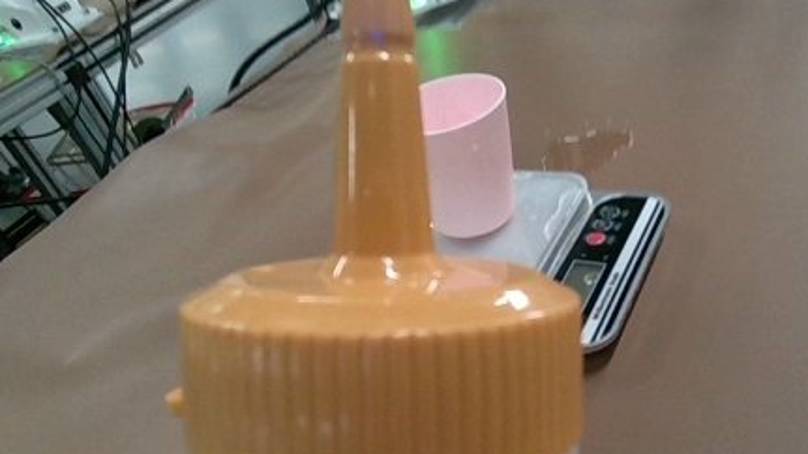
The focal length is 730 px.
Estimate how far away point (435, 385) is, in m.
0.08
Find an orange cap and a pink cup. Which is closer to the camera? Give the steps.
Orange cap: at (379, 372), depth: about 7.9 cm
Pink cup: at (467, 132), depth: about 41.0 cm
Compare the depths: 7.9 < 41.0
Closer to the camera: orange cap
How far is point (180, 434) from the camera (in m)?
0.46
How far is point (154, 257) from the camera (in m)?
0.63
